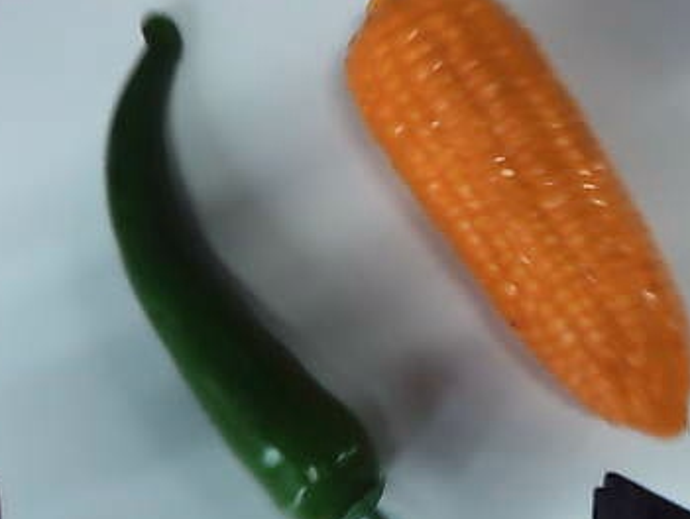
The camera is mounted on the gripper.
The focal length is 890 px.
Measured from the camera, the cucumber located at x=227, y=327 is 9.2 inches away.
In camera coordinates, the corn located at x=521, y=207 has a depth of 8.7 inches.
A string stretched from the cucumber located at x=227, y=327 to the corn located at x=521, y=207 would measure 3.2 inches.
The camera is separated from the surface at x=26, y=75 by 11.9 inches.
